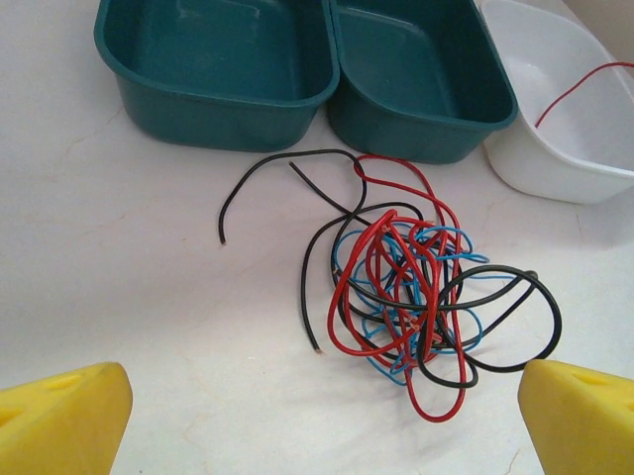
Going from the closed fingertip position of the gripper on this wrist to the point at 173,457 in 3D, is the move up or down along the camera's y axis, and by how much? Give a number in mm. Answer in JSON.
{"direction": "down", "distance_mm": 80}

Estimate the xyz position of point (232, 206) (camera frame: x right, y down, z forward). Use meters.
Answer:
(-0.062, -0.022, 0.283)

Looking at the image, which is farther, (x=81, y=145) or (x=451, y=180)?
(x=451, y=180)

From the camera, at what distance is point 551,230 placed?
0.365 metres

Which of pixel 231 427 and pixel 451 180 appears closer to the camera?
pixel 231 427

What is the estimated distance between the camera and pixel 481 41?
1.252ft

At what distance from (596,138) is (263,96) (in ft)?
1.213

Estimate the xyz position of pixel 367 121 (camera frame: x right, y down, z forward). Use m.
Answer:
(0.039, -0.091, 0.304)

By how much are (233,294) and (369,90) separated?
25.1cm

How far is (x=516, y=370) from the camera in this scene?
0.871ft

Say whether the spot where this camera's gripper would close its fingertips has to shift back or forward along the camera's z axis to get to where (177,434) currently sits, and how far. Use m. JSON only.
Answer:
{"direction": "forward", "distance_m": 0.112}

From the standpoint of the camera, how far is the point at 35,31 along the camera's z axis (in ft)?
1.023

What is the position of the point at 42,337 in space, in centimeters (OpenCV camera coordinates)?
(-15.0, 5.5, 21.0)

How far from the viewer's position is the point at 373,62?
0.411 m

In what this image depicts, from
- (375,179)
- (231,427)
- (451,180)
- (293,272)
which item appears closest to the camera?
(231,427)

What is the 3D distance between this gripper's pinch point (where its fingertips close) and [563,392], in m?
0.051

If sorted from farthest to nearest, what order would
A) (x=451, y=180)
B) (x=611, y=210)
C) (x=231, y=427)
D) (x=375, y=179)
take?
(x=611, y=210)
(x=451, y=180)
(x=375, y=179)
(x=231, y=427)

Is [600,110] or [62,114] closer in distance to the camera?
[62,114]

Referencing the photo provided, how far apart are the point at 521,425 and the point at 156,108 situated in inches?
12.71

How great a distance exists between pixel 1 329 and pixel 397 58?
41.9cm

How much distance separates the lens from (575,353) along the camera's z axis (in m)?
0.303

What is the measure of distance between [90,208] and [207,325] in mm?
110

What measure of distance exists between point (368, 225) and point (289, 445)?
0.162 meters

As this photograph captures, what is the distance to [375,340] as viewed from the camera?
0.262 m

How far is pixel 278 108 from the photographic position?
25.6cm

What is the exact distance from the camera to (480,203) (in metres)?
0.356

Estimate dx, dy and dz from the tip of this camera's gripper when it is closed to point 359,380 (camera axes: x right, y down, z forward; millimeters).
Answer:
(25, 56, 153)
